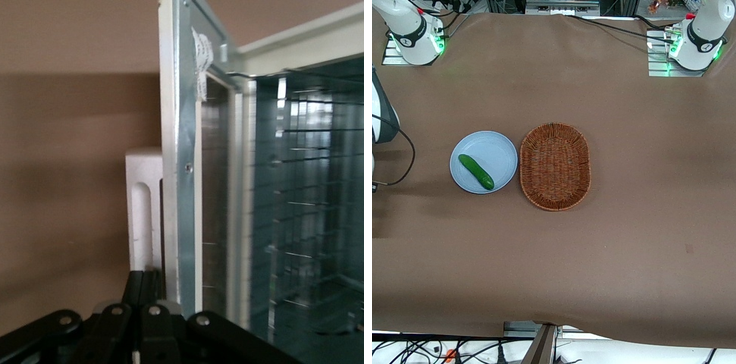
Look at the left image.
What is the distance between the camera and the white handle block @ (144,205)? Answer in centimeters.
16 cm
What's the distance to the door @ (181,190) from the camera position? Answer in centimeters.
14 cm
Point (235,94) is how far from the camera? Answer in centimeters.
27 cm
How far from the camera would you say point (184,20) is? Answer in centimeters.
13 cm
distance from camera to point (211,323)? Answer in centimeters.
10 cm
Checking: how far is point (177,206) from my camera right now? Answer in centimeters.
14 cm
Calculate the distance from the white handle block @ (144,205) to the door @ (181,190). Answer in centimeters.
3 cm
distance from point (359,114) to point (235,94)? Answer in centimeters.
19 cm
